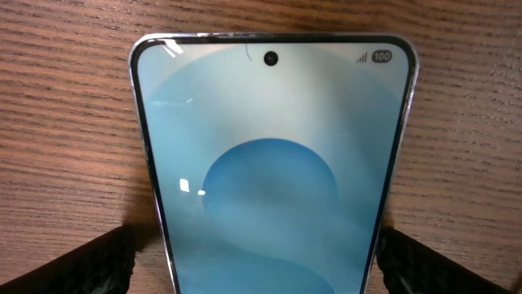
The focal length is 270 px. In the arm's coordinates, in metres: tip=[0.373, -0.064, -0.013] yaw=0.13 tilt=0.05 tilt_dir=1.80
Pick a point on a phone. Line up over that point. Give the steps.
Phone: pixel (272, 109)
Going straight down, the gripper lands at: (259, 241)
Offset right in the picture ≈ 0.004 m
Offset up in the picture ≈ 0.051 m
Picture right, in the arm's axes = (cos(yaw), sin(yaw)) = (cos(0.13), sin(0.13)) = (0.992, 0.130)
Picture up, in the arm's axes = (-sin(yaw), cos(yaw)) = (-0.130, 0.992)
Move = offset right × picture right + offset up × picture up = 0.004 × (0.992, 0.130) + 0.051 × (-0.130, 0.992) = (-0.003, 0.051) m
Target = tip + move = (0.373, -0.064) + (-0.003, 0.051) = (0.370, -0.013) m
Length of the move = √((-0.003)² + 0.051²) = 0.051 m
Lined up already (within 0.02 m)? 0.051 ≥ 0.02, so no
